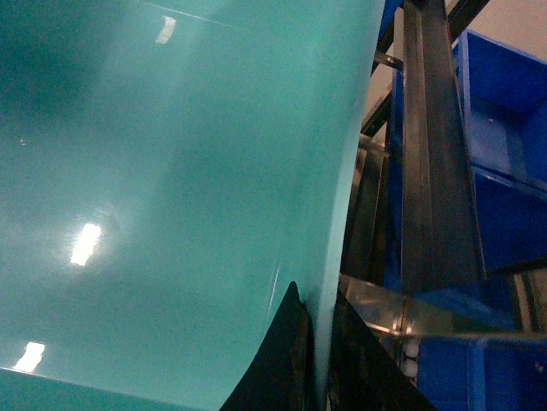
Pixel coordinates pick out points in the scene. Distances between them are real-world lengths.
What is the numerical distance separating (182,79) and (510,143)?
3.151 feet

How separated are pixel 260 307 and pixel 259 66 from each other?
138 millimetres

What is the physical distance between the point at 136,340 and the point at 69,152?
101 millimetres

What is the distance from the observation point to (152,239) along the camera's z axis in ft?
0.568

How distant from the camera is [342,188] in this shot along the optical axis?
89 mm

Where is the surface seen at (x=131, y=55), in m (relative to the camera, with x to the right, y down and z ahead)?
(-0.081, -0.086, 0.202)

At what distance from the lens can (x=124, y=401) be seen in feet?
0.488

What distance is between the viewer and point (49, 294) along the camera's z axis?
0.528 feet

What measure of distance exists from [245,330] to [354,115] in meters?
0.117

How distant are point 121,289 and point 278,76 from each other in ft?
0.472

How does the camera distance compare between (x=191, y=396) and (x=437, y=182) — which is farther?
(x=437, y=182)

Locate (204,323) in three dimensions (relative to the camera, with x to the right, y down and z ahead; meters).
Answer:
(-0.033, 0.056, 0.164)

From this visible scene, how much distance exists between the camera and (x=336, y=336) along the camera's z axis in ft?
0.259

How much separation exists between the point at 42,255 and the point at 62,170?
4.3cm

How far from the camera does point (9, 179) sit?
17.3 cm

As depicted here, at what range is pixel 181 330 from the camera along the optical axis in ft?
0.532

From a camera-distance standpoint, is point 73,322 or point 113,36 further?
point 113,36

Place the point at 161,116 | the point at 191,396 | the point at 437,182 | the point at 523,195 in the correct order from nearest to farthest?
the point at 191,396
the point at 161,116
the point at 437,182
the point at 523,195

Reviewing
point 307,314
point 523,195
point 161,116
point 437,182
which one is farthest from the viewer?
point 523,195

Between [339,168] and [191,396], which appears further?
[191,396]

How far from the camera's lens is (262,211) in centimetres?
18.2

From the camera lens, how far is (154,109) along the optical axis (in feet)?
0.642

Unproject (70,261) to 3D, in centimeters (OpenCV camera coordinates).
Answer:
(-9.6, 2.7, 16.6)
